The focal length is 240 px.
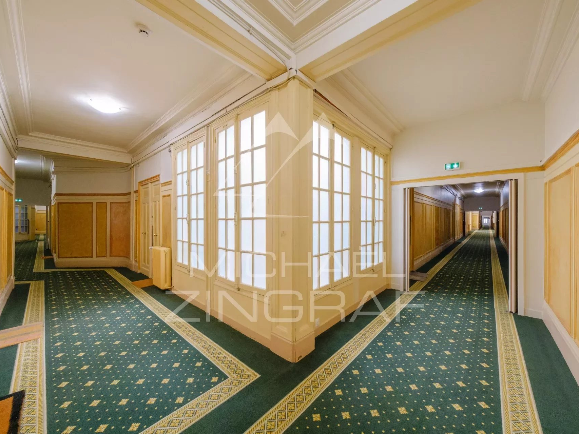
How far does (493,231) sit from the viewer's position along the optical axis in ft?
74.1

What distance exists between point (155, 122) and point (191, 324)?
3741 mm

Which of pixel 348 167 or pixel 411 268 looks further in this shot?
pixel 411 268

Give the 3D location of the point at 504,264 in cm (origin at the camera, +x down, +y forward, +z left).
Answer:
(144, 725, -651)

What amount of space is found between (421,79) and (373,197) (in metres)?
1.88

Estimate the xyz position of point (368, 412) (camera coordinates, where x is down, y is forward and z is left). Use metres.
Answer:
(1.47, 1.83, -0.60)

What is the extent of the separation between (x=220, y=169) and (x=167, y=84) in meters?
1.34

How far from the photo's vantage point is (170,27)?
235 centimetres

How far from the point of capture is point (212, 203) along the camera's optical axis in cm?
358

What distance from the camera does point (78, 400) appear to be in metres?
1.99

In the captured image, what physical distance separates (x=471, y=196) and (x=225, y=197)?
58.5 feet

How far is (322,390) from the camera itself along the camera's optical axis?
81.9 inches

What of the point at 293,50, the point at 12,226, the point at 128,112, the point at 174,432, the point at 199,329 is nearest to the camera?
the point at 174,432

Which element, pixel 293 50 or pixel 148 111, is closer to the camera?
pixel 293 50

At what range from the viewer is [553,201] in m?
3.05

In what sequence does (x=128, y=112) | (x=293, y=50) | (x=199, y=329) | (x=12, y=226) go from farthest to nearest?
1. (x=12, y=226)
2. (x=128, y=112)
3. (x=199, y=329)
4. (x=293, y=50)

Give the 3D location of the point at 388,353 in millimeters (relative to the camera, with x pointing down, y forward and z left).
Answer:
(1472, 2616, -1067)

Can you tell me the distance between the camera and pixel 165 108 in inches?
162

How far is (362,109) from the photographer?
3.87 m

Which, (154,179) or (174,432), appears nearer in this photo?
(174,432)

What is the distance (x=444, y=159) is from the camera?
14.1ft

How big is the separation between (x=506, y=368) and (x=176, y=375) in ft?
10.3

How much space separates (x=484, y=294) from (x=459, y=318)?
1564 mm
